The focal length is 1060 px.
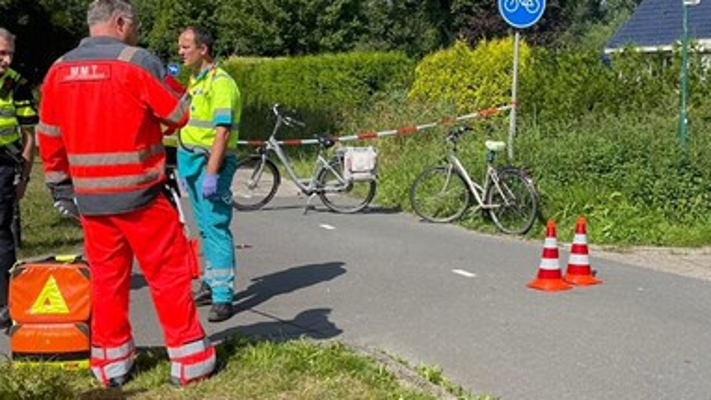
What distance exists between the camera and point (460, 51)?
20698 mm

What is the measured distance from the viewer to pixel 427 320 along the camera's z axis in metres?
7.65

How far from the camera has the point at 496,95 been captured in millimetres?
18471

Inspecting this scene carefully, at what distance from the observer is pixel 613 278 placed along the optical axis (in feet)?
30.4

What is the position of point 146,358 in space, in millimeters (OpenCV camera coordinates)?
(-1187, 900, 6095)

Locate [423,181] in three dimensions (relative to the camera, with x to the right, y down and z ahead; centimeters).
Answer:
(87, -24, 1348)

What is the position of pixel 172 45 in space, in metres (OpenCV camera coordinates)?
(-8.34, -7.06, 48.99)

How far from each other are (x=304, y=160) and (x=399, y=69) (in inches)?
447

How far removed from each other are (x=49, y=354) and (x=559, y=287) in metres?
4.37

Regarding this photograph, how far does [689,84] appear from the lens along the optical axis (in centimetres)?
1557

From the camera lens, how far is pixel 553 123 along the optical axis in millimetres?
15205

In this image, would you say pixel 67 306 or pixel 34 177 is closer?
pixel 67 306

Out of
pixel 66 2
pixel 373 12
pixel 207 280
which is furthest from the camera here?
pixel 373 12

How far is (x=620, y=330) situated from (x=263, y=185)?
8140mm

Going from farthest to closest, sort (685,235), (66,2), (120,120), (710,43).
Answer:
1. (66,2)
2. (710,43)
3. (685,235)
4. (120,120)

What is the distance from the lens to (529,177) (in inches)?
473

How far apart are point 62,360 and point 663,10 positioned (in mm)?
29714

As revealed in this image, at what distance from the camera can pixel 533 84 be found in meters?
16.4

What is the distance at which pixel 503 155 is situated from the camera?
44.9 ft

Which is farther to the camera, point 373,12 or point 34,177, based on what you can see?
point 373,12

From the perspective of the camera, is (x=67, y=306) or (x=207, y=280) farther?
(x=207, y=280)

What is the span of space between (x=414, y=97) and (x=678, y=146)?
10.1 metres

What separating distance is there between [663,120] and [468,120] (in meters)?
4.08
